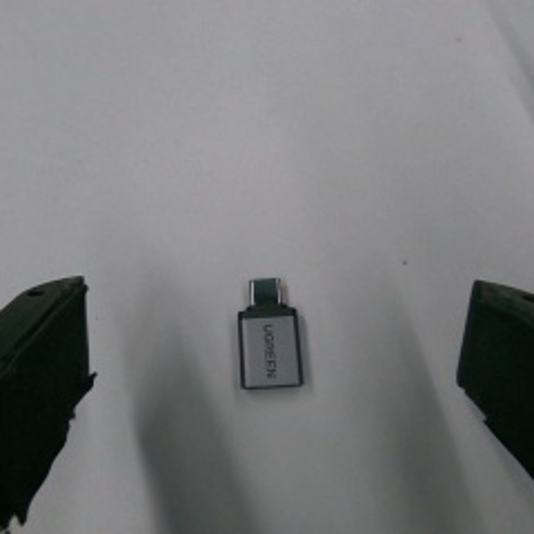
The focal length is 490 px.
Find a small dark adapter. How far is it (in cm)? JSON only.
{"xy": [270, 361], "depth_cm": 11.2}
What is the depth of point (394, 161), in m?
0.133
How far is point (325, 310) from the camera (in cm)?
12.2
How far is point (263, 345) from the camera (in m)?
0.113
